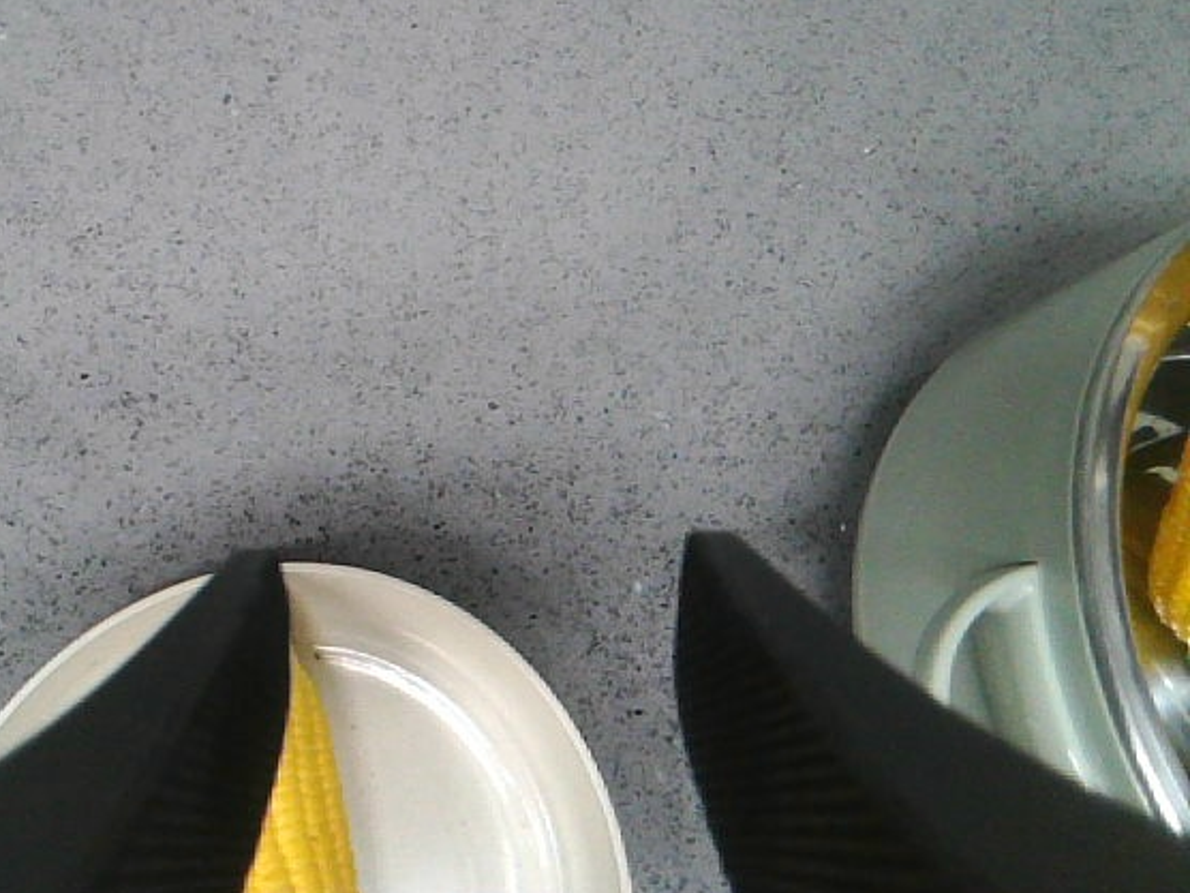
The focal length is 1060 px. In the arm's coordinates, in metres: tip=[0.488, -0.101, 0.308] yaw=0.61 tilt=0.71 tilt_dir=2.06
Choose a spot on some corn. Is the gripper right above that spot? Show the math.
Corn: pixel (302, 861)
Spot straight below the gripper: (387, 673)
Error right in the image ≈ -0.022 m
Error up in the image ≈ -0.047 m
Image right, in the arm's axes = (cos(yaw), sin(yaw)) = (cos(0.61), sin(0.61)) = (0.820, 0.573)
Image up, in the arm's axes = (-sin(yaw), cos(yaw)) = (-0.573, 0.820)
Move = error right × image right + error up × image up = -0.022 × (0.820, 0.573) + (-0.047) × (-0.573, 0.820) = (0.009, -0.051) m
Target = tip + move = (0.488, -0.101) + (0.009, -0.051) = (0.497, -0.152) m
Length of the move = √(0.009² + (-0.051)²) = 0.052 m
Lined up (within 0.02 m)? 0.052 ≥ 0.02, so no
